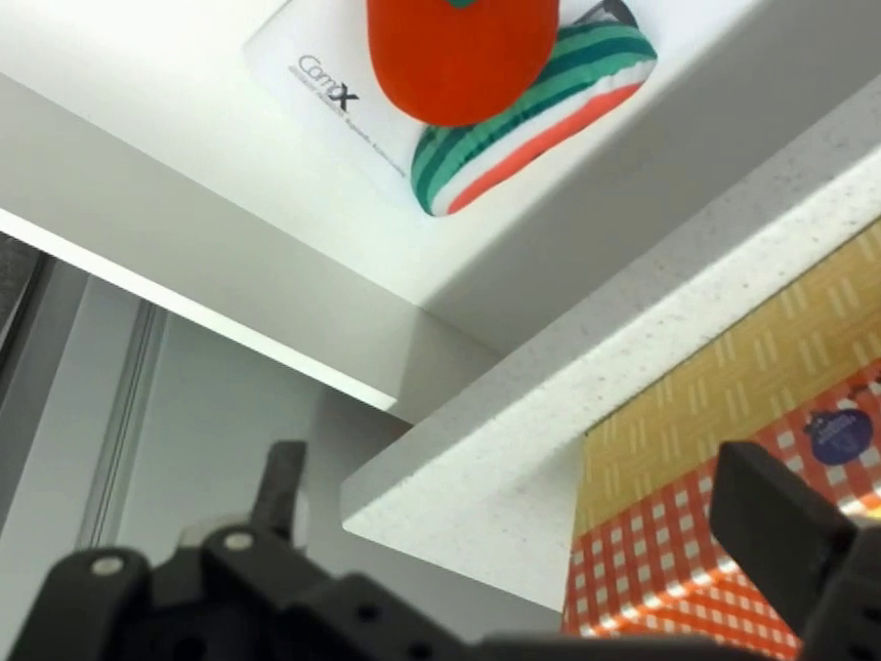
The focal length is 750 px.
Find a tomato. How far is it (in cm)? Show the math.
Location: (462, 58)
Endpoints: (372, 63), (545, 63)
Size in the image = 545 - 372 = 173 px
True size: about 7.5 cm
Distance = focal length * true size / size in the image = 750 * 7.5 / 173 = 32.5 cm
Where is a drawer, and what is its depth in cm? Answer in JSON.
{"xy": [143, 195], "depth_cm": 41.3}
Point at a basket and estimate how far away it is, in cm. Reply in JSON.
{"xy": [788, 359], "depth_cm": 26.3}
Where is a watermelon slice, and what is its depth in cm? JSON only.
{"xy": [534, 128], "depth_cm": 36.3}
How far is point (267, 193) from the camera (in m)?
0.45
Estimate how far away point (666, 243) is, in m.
0.31
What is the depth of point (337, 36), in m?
0.38
